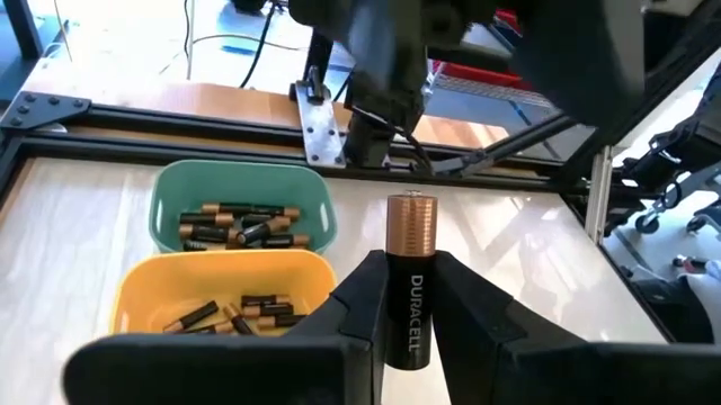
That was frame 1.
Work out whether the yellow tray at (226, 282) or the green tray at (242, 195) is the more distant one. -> The green tray.
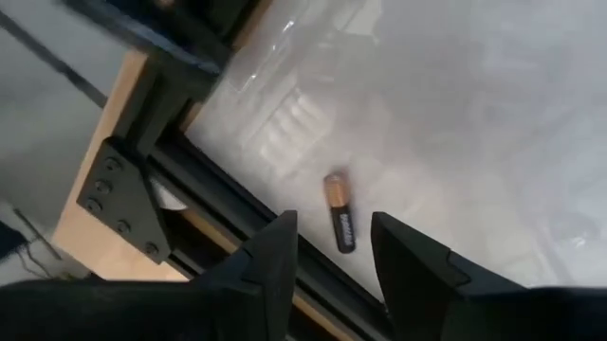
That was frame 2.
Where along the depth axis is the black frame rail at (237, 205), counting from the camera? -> Around 6.1 inches.
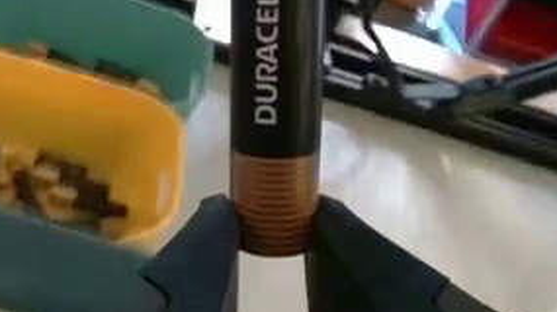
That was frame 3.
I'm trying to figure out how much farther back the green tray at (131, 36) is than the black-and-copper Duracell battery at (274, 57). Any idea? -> Around 12.8 inches.
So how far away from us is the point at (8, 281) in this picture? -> Around 10.5 inches.
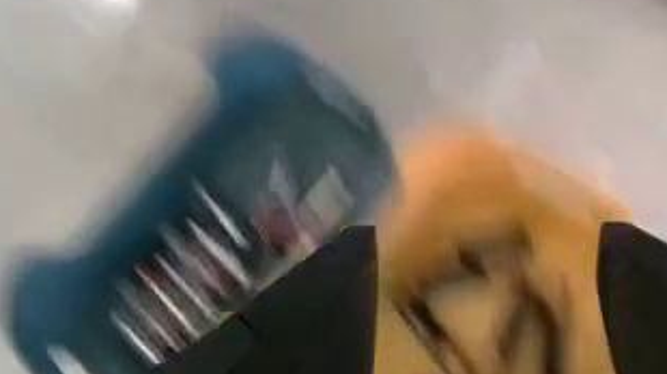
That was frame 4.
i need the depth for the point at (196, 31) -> Around 14.8 inches.
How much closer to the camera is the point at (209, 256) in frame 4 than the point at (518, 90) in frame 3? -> 8.4 inches.
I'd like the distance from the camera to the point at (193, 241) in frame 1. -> Around 13.3 inches.
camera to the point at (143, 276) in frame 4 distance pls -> Around 13.0 inches.
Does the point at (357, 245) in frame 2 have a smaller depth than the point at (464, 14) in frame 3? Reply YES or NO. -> YES.
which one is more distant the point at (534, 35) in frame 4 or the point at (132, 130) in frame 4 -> The point at (132, 130) in frame 4.
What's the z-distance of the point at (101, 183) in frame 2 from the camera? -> Around 6.2 inches.
